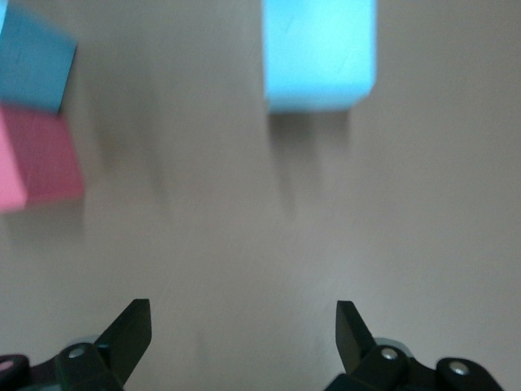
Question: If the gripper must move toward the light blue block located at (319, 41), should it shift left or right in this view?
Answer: Right

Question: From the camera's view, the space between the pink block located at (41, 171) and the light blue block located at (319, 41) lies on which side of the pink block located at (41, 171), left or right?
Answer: Right

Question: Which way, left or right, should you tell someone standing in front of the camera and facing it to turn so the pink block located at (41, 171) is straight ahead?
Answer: Right

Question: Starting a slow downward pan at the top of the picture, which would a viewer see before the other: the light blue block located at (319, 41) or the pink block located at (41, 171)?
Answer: The light blue block

